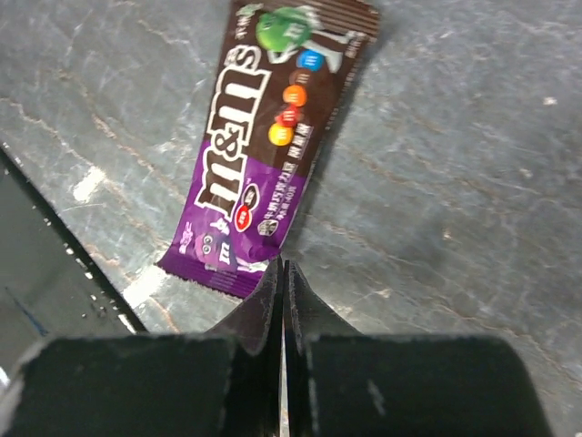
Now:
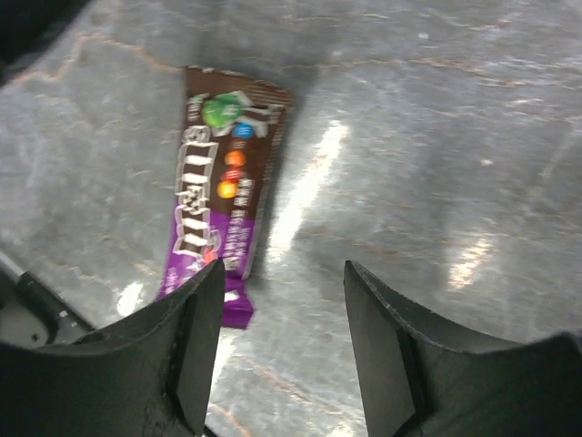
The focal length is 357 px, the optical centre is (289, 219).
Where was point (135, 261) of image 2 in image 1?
[95, 115]
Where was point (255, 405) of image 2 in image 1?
[196, 308]
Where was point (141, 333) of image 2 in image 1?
on the gripper
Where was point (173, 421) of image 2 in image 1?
on the gripper
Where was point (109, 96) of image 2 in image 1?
out of view
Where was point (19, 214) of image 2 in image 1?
out of view
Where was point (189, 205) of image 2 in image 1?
moved
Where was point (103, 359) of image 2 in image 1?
on the gripper
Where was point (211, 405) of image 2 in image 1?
[148, 297]
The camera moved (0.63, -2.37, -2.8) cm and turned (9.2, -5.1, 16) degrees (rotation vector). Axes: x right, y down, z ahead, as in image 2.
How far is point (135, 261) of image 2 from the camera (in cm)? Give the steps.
In image 1: (95, 115)
Lens distortion: small
Corrected for the turn = (95, 115) rotated by (-9.2, 5.1, -16) degrees = (126, 226)
Disparity in y = 226 - 261 = -35 px
Pixels from centre = 226 - 219 = 7 px
Depth = (focal length * move down - pixels from centre * move ahead) / disparity = (357 * (-2.37) - 7 * (-2.8)) / (-35) = (-846.09 - (-19.6)) / (-35) = -826.49 / (-35) = 23.6 cm
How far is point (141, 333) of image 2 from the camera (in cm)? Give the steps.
In image 1: it moves with the camera, so can't triangulate
Depth ~ 7.7 cm
